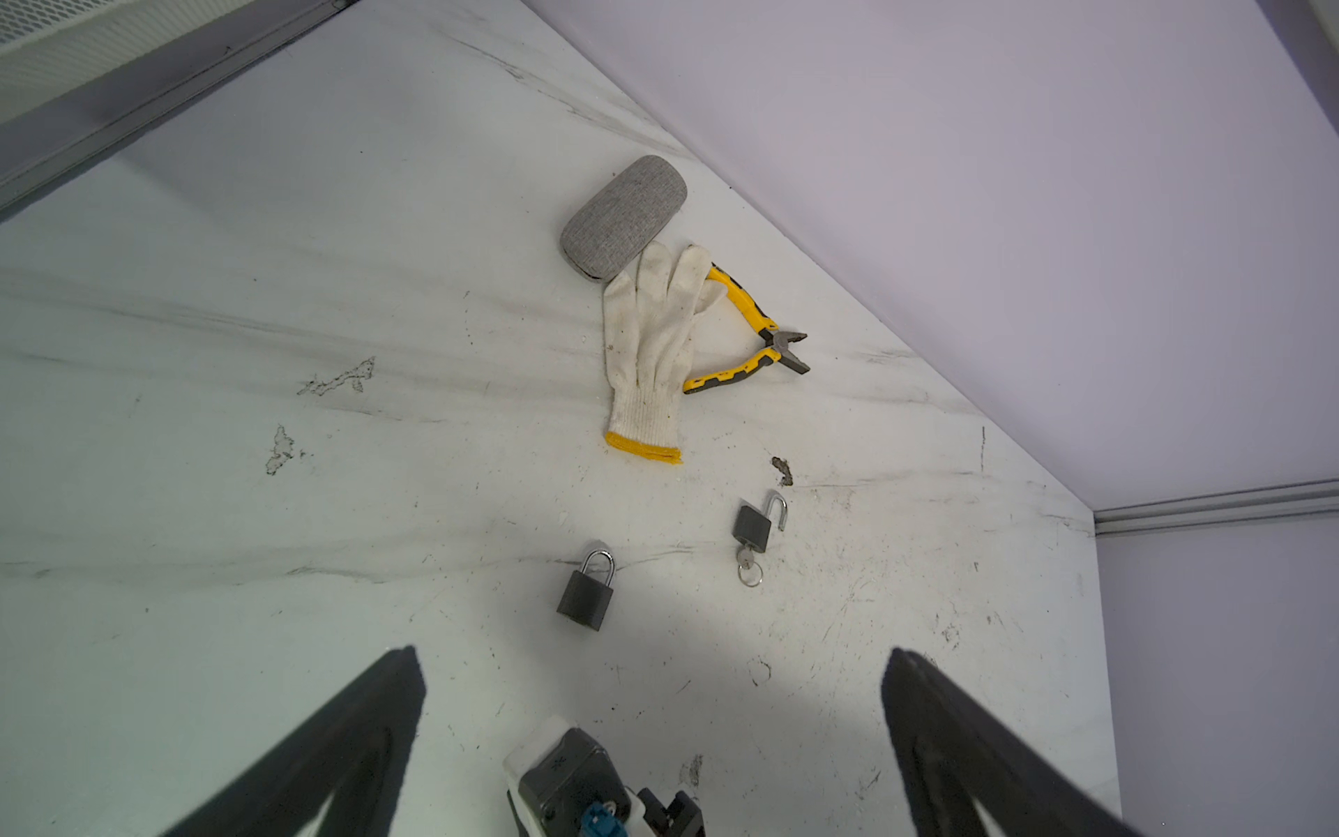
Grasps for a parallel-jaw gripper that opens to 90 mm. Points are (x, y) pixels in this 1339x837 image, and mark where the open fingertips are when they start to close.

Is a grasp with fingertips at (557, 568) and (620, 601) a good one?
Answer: Yes

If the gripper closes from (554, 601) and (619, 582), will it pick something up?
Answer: No

